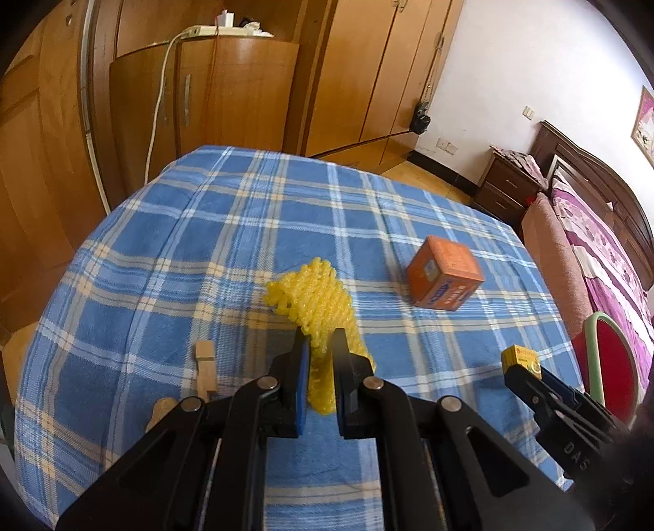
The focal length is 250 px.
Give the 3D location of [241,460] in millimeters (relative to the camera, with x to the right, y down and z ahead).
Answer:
(-19, 43, 43)

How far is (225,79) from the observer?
0.469 metres

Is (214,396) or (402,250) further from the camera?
(402,250)

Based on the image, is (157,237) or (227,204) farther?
(227,204)

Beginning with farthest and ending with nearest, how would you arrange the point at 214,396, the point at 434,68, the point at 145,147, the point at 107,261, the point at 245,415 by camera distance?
the point at 434,68 > the point at 145,147 > the point at 107,261 > the point at 214,396 > the point at 245,415

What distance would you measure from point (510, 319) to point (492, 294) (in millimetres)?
36

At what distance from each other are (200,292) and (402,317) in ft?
0.504

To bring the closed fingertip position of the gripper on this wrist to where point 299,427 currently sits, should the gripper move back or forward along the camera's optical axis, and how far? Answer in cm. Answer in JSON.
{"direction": "back", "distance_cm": 6.8}

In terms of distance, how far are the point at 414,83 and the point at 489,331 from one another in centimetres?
154.3

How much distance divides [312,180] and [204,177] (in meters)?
0.134

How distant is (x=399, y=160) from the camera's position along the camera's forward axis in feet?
5.946

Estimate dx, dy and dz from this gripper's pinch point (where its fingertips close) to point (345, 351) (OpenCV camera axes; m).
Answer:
(0.009, -0.003, -0.037)

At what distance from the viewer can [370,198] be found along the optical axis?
0.981 feet

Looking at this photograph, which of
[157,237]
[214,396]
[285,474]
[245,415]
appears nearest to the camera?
[245,415]

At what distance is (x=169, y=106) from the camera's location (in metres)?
0.466

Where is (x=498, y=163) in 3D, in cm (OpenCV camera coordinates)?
(120.5, -74.0, 131.6)

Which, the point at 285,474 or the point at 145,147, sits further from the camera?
the point at 145,147

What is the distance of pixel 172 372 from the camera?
12.3 cm

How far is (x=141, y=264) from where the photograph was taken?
16.5 centimetres

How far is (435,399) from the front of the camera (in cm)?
14.5

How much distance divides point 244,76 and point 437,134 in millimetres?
1838

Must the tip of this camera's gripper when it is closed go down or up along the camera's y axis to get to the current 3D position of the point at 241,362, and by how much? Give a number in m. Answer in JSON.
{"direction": "down", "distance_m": 0.021}

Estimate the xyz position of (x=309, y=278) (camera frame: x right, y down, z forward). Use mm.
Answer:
(-7, 4, 132)

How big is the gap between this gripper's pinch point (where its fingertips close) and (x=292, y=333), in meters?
0.039

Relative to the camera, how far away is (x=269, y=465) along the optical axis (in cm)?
10.3

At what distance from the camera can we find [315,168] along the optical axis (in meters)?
0.324

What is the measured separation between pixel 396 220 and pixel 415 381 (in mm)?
186
